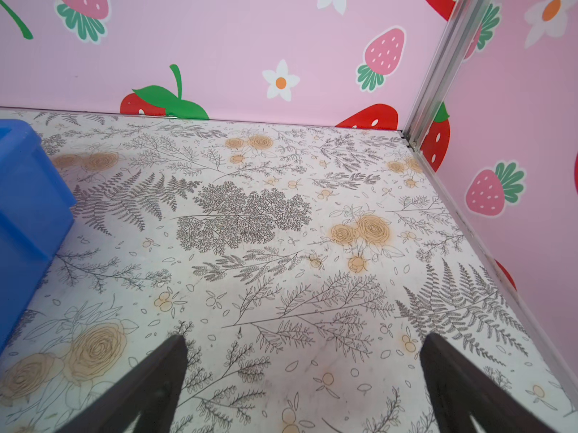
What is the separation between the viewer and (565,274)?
0.241m

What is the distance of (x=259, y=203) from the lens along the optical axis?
31.0 centimetres

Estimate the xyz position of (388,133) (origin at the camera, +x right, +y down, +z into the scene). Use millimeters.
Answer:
(189, -148, 448)

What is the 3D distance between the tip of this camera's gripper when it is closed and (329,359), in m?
0.127

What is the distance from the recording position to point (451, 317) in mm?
229

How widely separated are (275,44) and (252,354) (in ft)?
1.334

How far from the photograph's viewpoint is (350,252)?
271 mm

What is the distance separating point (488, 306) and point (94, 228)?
0.418 metres

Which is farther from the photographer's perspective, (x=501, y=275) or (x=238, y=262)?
(x=501, y=275)

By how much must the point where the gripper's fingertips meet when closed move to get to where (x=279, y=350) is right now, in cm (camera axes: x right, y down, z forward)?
(-1.2, 5.5, 11.0)

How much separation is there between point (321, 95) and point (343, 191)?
20.8 cm

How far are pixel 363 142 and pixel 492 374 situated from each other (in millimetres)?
334

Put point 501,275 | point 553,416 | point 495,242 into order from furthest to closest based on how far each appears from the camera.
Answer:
point 495,242, point 501,275, point 553,416

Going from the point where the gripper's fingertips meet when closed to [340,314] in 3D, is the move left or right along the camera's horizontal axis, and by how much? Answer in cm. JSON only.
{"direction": "right", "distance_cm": 4.3}

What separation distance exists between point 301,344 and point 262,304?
4.8 centimetres

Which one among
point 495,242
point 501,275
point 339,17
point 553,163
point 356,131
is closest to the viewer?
point 553,163

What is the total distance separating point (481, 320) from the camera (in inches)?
9.00

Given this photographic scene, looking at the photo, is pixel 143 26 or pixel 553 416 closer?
pixel 553 416

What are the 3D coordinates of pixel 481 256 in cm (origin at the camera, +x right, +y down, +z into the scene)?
(23.0, 4.5, 27.8)

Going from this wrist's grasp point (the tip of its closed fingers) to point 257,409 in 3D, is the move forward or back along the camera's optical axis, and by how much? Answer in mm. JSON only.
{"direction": "forward", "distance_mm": 84}

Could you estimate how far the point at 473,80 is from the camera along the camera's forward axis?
0.358 m

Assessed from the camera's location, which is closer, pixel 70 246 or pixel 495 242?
pixel 70 246

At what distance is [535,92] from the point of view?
0.269m

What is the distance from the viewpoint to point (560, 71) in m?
0.243

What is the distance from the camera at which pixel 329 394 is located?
18.6 cm

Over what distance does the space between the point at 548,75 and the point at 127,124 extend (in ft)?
1.872

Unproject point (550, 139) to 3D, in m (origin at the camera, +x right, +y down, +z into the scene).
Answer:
(0.295, -0.081, 0.254)
